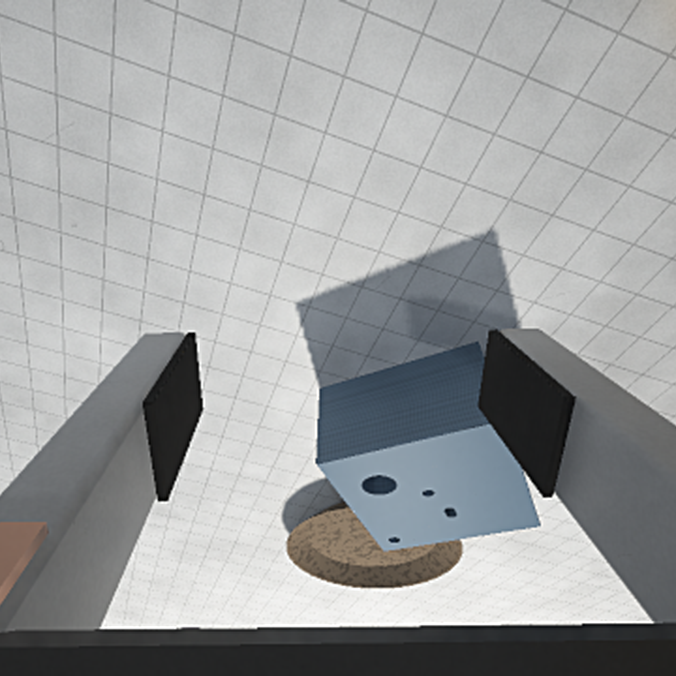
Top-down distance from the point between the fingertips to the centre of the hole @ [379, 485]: 0.129 m
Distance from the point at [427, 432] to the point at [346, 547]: 0.214 m
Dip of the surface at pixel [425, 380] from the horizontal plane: 90 degrees
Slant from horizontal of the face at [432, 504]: 1 degree
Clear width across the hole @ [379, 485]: 0.018 m
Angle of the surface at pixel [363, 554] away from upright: 90 degrees
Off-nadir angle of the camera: 40 degrees
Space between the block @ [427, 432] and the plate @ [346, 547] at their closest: 0.009 m
